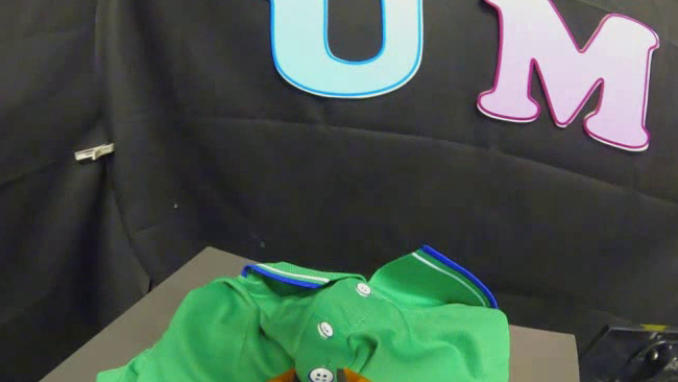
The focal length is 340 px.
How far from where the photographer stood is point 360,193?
73.0cm

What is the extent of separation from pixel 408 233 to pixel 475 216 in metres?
0.153

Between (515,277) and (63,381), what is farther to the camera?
(515,277)

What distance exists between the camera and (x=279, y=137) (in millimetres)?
728

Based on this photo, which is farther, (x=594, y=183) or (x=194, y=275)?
(x=594, y=183)

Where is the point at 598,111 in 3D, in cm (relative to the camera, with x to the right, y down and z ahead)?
(49.8, -19.5, 50.2)

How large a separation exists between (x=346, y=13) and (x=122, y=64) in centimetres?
59.4

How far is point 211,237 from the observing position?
924mm

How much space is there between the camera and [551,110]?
1.769 ft

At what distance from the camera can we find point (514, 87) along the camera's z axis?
0.548m

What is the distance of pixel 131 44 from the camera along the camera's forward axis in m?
0.701

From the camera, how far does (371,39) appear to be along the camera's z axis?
0.587 m

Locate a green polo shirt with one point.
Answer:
(419,340)

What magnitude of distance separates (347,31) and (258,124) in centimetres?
29.9

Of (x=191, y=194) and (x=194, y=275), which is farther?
(x=191, y=194)

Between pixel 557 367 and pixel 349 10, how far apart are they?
0.686 m

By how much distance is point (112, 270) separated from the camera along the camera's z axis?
85.3 cm

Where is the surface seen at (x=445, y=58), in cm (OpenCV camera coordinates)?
(19.6, -28.3, 56.8)
